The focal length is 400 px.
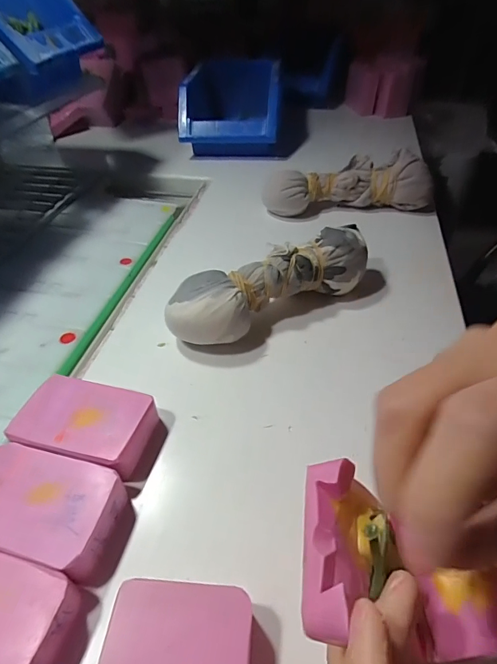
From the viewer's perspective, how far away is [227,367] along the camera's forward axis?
0.889ft

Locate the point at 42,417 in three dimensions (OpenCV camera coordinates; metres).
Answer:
(-0.113, 0.047, 0.219)

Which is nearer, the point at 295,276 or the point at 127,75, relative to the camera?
the point at 295,276

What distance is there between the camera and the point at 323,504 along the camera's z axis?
141 mm

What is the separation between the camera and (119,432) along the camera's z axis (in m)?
0.214

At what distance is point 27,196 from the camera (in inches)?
18.06

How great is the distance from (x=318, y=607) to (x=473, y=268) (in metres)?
0.867

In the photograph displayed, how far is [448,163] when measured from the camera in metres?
0.650

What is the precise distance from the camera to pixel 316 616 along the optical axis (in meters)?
0.119

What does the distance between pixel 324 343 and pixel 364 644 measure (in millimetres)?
198

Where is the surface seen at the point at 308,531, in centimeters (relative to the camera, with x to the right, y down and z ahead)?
(2.1, 6.8, 13.7)

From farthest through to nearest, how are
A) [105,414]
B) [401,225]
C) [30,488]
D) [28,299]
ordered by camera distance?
[401,225] > [28,299] > [105,414] > [30,488]

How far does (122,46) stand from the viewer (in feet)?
2.241

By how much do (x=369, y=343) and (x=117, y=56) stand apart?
0.691 metres

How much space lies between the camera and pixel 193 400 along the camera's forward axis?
0.825ft

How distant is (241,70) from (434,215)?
14.57 inches

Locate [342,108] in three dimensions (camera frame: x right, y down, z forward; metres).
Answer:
(0.153, -0.364, 0.653)

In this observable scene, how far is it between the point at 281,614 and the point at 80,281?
275 mm

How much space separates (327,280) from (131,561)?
0.707 ft

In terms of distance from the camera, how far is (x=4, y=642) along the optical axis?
0.149 m

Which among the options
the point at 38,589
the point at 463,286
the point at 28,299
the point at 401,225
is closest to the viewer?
the point at 38,589

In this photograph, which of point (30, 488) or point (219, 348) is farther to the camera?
point (219, 348)
